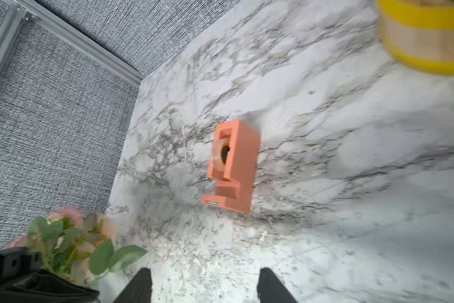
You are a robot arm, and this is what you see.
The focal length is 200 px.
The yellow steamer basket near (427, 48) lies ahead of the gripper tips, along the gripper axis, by 5.5 in.
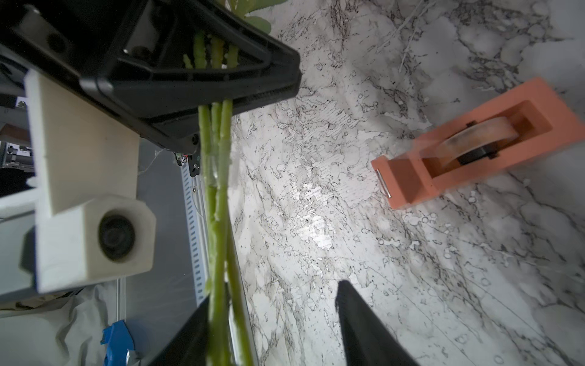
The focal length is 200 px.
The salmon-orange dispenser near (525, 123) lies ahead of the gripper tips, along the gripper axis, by 3.1 in.
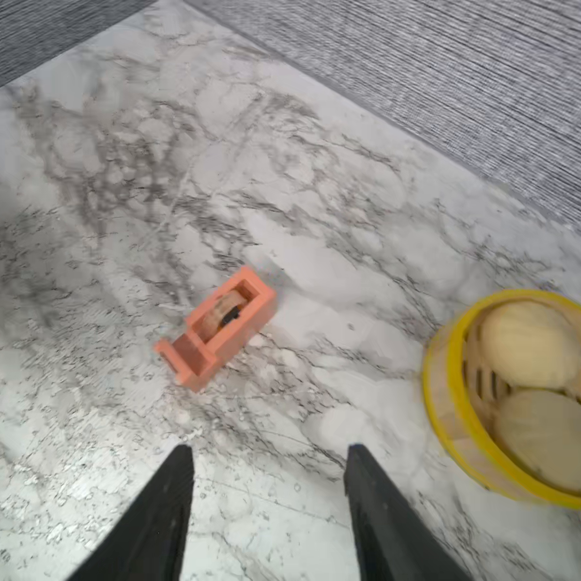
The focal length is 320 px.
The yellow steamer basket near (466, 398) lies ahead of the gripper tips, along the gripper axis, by 5.5 in.
